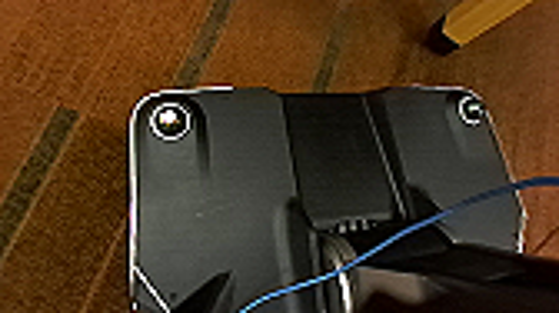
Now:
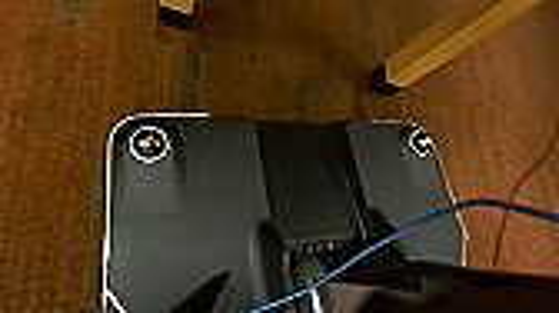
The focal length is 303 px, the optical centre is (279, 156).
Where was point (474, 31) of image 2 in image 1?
out of view
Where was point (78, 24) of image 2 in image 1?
out of view
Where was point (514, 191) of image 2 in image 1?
out of view
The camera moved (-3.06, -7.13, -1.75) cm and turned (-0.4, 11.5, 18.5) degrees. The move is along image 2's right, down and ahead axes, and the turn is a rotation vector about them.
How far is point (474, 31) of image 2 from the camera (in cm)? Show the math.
Same point in image 1: out of view, so can't triangulate
Depth by eye ≈ 76.1 cm
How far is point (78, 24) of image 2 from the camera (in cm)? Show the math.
Same point in image 1: out of view, so can't triangulate
Depth by eye ≈ 73.3 cm
